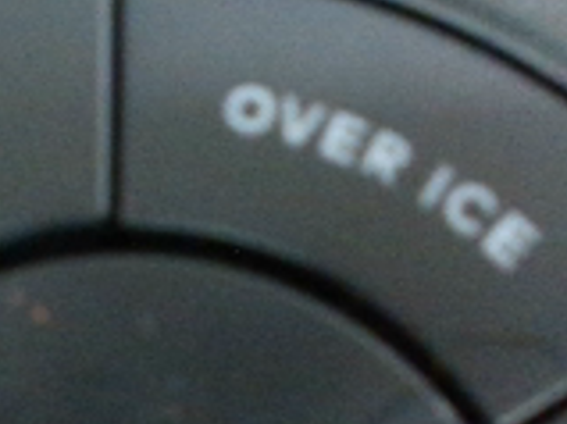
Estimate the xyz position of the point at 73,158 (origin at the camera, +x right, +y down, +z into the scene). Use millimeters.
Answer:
(-10, -3, 52)

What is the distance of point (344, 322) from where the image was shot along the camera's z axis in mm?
50

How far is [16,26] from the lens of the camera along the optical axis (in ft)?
0.174

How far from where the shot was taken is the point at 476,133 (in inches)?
2.01

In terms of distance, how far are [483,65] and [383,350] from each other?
0.014 metres

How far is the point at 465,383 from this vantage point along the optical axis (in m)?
0.049

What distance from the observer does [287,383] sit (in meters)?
0.050

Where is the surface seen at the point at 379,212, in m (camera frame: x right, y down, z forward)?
(0.004, 0.000, 0.051)

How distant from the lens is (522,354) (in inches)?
1.94

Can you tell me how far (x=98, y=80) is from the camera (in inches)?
2.06

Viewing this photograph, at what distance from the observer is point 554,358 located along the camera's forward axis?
4.9 centimetres

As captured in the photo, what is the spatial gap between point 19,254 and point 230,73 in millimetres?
13

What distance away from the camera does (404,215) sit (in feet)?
0.166

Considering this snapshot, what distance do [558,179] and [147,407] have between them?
0.070 ft

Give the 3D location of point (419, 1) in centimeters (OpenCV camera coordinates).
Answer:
(0.7, -1.0, 5.3)
